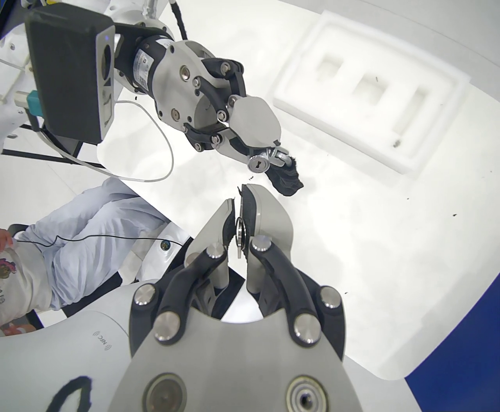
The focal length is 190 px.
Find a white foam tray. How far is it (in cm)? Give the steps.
Position in the image: (367, 87)
Edge pixels: (343, 141), (397, 39)
Apparent span = √((397 − 343)² + (141 − 39)²) = 115 px
Physical span ≈ 21.7 cm
Depth = focal length × physical span / apparent span = 190 × 21.7 / 115 = 35.9 cm
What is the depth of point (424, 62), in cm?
30.8
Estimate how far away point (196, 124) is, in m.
0.178
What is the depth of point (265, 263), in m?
0.078
